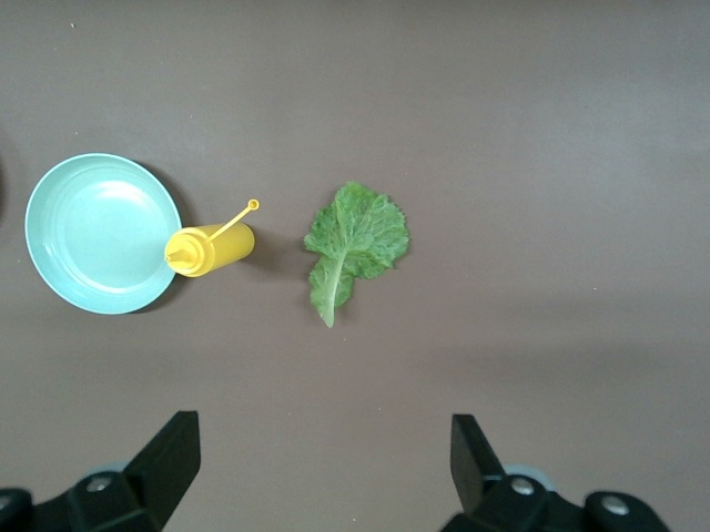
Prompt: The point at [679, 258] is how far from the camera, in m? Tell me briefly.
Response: The point at [679, 258] sits 0.528 m from the camera.

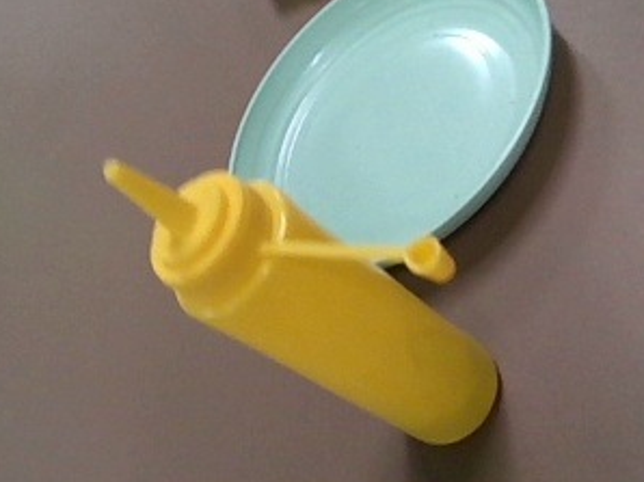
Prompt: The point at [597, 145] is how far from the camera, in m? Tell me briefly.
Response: The point at [597, 145] sits 0.361 m from the camera.

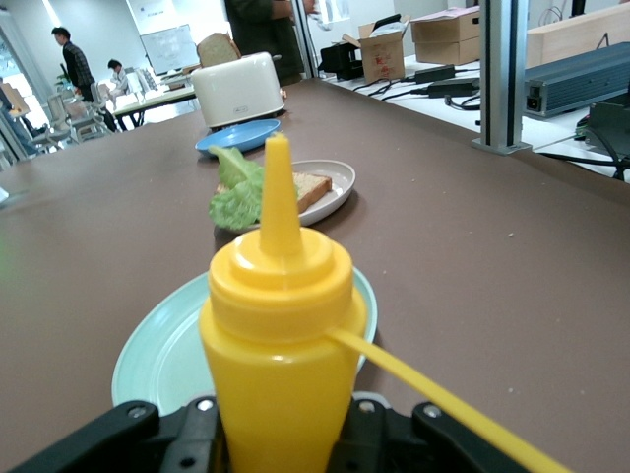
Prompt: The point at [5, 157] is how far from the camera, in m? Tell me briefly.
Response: The point at [5, 157] sits 1.378 m from the camera.

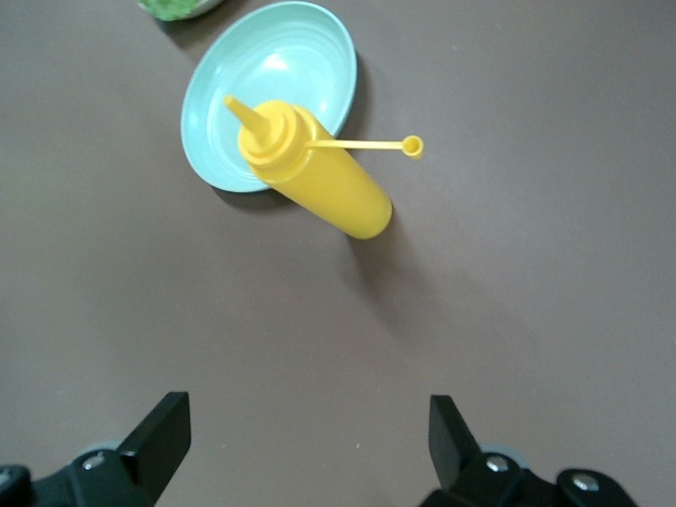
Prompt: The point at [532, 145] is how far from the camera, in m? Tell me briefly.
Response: The point at [532, 145] sits 0.306 m from the camera.

